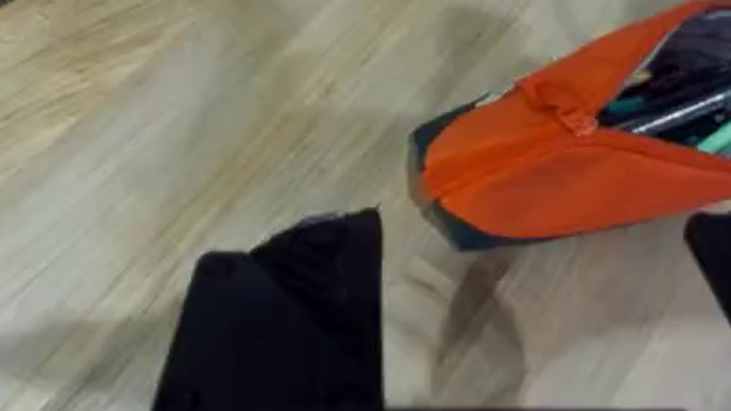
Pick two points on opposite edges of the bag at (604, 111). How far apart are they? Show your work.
Real size ≈ 9.4 cm
Endpoints: (583, 48), (640, 221)
Size in pixels = √((640 - 583)² + (221 - 48)²) = 182 px
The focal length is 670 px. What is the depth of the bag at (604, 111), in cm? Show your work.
Depth = focal length · real size / size in pixels = 670 · 9.4 / 182 = 34.6 cm
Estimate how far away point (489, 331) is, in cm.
36.9
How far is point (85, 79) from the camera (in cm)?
35.4
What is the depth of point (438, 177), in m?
0.342
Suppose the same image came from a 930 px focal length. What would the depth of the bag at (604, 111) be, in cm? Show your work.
Depth = focal length · real size / size in pixels = 930 · 9.4 / 182 = 48.0 cm
